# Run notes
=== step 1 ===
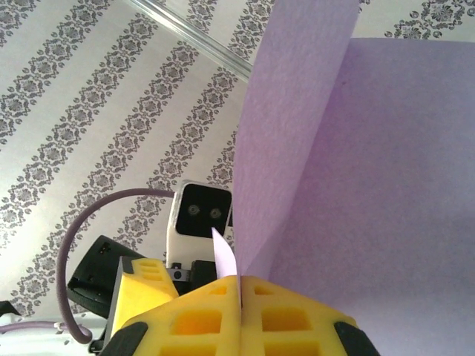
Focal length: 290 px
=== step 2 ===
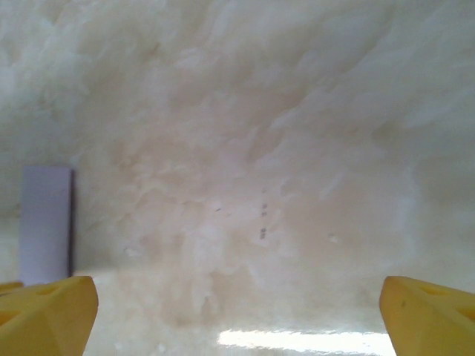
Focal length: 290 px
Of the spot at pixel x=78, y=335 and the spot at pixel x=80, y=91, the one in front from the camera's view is the spot at pixel x=78, y=335.
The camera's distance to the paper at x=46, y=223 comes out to 28.4 centimetres.
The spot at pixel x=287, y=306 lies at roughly 16.4 centimetres from the camera.
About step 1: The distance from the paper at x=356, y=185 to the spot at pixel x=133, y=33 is 84.2 centimetres.
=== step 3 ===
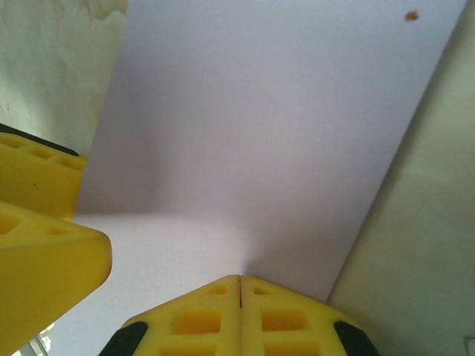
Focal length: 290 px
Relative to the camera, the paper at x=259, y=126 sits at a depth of 8.0 centimetres.
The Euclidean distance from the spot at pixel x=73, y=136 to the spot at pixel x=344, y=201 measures 14.2 centimetres.
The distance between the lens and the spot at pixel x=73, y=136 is 15.3 centimetres.
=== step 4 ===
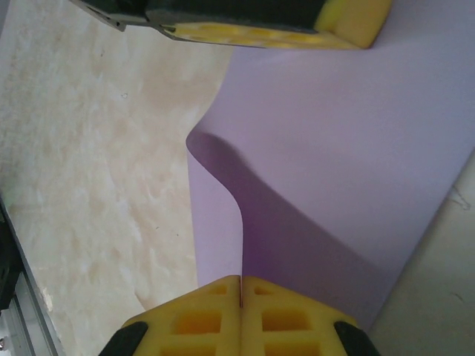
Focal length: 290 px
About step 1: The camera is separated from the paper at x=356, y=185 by 18.3 centimetres.
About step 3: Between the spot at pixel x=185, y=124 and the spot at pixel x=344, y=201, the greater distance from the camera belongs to the spot at pixel x=185, y=124.
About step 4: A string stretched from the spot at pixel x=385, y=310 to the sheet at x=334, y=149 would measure 5.1 centimetres.
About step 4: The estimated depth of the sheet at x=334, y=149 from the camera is 9.7 centimetres.
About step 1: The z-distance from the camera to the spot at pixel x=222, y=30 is 77.7 centimetres.
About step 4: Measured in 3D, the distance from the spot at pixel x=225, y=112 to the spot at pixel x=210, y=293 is 8.0 centimetres.
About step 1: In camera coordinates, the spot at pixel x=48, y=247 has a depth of 70.6 centimetres.
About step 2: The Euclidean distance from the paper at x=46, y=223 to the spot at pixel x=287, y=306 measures 24.9 centimetres.
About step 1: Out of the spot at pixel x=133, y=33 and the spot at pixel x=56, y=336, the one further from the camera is the spot at pixel x=133, y=33.
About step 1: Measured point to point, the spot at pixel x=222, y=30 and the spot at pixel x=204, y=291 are 82.3 centimetres apart.
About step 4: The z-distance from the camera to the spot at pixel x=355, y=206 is 9.1 centimetres.
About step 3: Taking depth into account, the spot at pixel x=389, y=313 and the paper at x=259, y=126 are 5.6 centimetres apart.
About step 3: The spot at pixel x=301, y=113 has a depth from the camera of 7.2 centimetres.
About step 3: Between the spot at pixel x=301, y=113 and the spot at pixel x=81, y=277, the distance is 7.3 centimetres.
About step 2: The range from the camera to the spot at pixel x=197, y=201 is 19.4 centimetres.
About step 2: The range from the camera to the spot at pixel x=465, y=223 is 12.5 centimetres.
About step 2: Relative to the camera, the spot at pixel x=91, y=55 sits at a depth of 24.9 centimetres.
